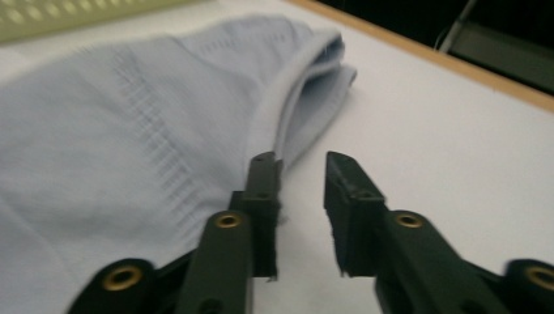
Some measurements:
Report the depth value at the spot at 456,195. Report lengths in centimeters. It's 20.5 centimeters away.
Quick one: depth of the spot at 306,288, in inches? 5.8 inches or so.
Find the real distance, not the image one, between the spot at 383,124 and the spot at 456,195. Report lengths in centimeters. 8.2 centimeters or so.
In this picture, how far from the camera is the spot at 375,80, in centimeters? Looks like 30.2 centimeters.
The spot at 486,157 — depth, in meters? 0.239 meters or so.
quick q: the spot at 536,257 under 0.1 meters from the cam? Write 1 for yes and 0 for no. 0
